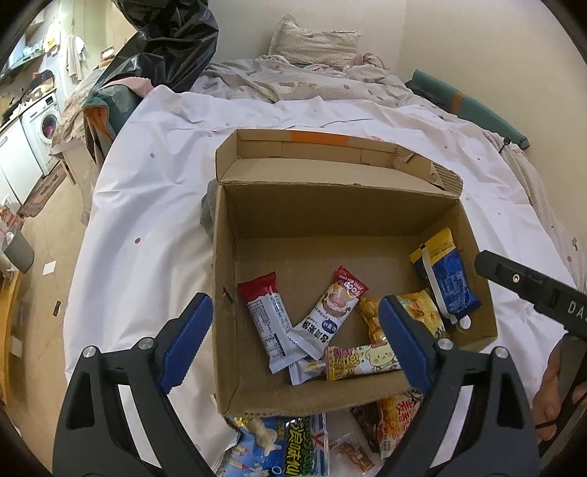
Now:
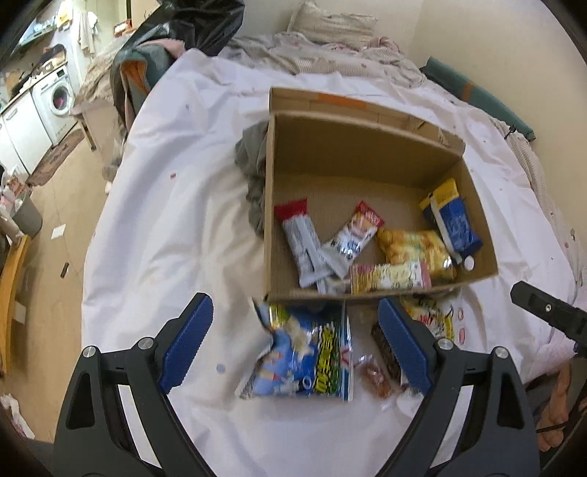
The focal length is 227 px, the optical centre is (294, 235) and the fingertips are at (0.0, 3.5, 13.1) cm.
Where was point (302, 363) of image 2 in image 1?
[270, 457]
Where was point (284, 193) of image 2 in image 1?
[250, 264]
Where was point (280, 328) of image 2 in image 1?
[245, 426]
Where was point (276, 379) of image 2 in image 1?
[245, 468]
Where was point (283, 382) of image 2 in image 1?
[252, 470]
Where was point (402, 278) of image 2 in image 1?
[383, 361]
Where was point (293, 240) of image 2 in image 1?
[260, 323]
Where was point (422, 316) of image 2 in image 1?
[404, 402]
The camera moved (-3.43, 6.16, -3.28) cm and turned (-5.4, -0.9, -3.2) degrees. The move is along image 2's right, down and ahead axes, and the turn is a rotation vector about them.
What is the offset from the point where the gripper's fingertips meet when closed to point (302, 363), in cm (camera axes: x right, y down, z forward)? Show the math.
Same point in image 1: (270, 457)
Lens distortion: too large to triangulate
Depth: about 16.4 cm
Right of the camera: about 0.7 cm
Down from the camera: about 10.5 cm
From the fingertips = (right, down, depth) - fingertips = (0.7, 10.5, 16.4) - (0.0, 3.5, 13.1) = (0.7, 7.0, 3.3) cm
Between the fingers? no
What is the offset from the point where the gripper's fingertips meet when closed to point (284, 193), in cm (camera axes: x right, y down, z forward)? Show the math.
Same point in image 1: (250, 264)
Lens distortion: small
Without the rotation = (250, 264) rotated by (5.4, 0.9, 3.2) degrees = (253, 240)
Disparity in y = 240 - 193 = 47 px
Pixels from centre = 240 - 235 = 5 px
Depth = (focal length * move down - pixels from centre * move ahead) / disparity = (227 * 6.16 - 5 * (-3.28)) / 47 = (1398.32 - (-16.4)) / 47 = 1414.72 / 47 = 30.1 cm
Right of the camera = (x - centre x) * depth / focal length = (284 - 294) * 30.1 / 227 = -1.3 cm
Down from the camera = (y - centre y) * depth / focal length = (193 - 235) * 30.1 / 227 = -5.6 cm
From the fingertips = (right, down, depth) - fingertips = (-1.3, -5.6, 30.1) - (0.0, 3.5, 13.1) = (-1.3, -9.1, 17.0) cm
Between the fingers? no
